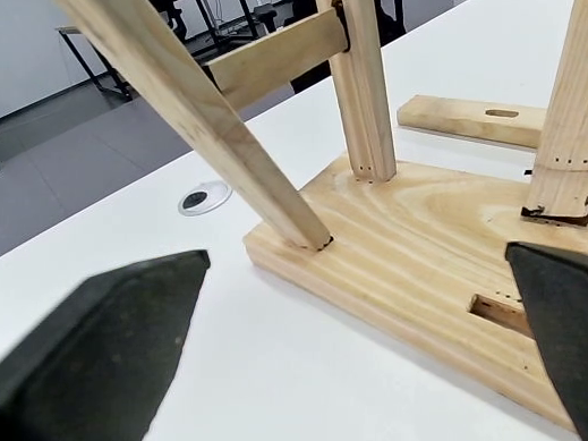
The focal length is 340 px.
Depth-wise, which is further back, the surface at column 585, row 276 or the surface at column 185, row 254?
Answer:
surface at column 185, row 254
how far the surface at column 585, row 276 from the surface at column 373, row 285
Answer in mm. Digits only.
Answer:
150
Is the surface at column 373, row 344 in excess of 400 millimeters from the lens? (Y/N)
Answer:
N
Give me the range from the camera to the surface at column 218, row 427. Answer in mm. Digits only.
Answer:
201
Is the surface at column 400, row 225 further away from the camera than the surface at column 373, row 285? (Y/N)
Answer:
Y
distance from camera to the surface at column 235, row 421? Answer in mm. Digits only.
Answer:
200
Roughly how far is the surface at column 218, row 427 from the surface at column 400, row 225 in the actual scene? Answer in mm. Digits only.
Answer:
173
